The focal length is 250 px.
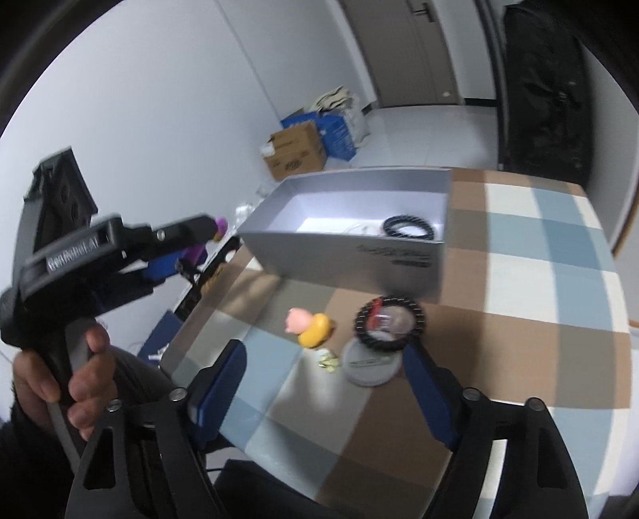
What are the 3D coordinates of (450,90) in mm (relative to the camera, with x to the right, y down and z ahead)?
(1137, -1705, 1549)

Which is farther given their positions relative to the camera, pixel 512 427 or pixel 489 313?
pixel 489 313

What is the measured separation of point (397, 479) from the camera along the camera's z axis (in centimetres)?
10.3

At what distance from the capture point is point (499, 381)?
0.117 m

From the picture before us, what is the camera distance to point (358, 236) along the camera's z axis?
0.155 meters

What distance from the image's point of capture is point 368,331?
0.171 metres

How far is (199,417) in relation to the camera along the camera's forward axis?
2.40 inches

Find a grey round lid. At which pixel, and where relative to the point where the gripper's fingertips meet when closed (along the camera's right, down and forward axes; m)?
(372, 365), offset (0.030, 0.023, 0.028)

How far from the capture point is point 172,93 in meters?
0.648

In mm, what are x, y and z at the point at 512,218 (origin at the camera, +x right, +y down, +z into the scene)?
(190, -60, 193)

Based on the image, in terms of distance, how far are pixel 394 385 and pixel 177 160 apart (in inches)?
41.93

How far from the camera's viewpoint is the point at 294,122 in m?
1.160

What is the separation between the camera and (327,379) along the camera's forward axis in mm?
164

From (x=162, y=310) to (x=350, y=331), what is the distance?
1.001 m

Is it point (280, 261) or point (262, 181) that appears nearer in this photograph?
point (280, 261)

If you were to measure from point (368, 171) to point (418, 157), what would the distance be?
46.61 inches

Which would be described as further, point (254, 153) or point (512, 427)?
point (254, 153)

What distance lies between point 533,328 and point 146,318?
1.136 m
